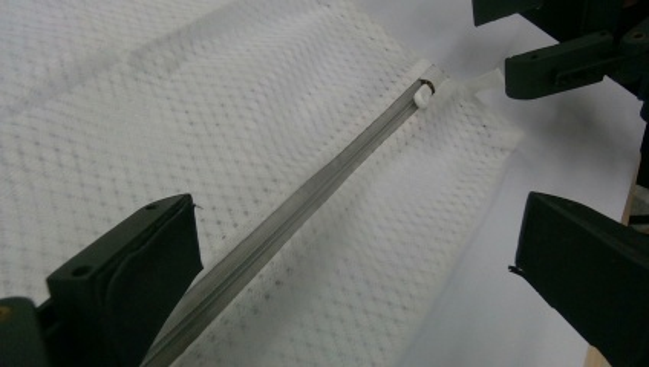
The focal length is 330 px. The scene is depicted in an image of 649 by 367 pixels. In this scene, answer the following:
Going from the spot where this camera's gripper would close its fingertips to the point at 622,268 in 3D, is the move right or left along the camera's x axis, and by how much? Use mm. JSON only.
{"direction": "right", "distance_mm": 49}

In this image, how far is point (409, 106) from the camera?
209 millimetres

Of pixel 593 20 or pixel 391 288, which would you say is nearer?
pixel 391 288

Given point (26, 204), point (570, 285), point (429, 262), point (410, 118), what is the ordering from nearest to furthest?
point (570, 285) → point (26, 204) → point (429, 262) → point (410, 118)

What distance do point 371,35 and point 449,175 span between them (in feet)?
0.371

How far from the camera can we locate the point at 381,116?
20.0cm

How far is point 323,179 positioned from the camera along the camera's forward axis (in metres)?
0.169

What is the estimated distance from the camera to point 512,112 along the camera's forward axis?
241 millimetres

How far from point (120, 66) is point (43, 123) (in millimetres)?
45

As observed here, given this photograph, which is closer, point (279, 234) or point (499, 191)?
point (279, 234)

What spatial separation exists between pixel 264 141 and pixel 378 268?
8.5 centimetres

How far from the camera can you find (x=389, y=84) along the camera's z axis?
0.700ft

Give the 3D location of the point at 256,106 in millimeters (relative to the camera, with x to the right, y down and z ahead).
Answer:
(-36, -41, 179)

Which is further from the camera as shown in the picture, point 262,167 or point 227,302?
point 262,167

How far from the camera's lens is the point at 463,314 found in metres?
0.162

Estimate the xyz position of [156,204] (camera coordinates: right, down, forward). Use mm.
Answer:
(-41, 5, 81)

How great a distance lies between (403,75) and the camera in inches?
8.65

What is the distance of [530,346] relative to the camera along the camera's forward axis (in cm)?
16.5

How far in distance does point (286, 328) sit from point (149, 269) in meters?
0.082

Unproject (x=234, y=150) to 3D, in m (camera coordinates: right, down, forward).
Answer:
(-0.044, -0.016, 0.165)

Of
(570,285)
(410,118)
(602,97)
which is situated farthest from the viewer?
(602,97)

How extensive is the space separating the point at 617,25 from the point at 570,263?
0.211 meters

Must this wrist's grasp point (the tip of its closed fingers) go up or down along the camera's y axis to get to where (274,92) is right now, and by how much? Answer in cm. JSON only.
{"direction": "up", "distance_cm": 5.8}

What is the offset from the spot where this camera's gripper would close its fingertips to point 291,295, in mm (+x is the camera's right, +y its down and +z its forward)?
(-24, 41, 28)

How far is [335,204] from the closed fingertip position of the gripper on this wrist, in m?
0.053

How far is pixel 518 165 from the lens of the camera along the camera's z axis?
0.713 feet

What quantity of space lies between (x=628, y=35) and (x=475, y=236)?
0.380 feet
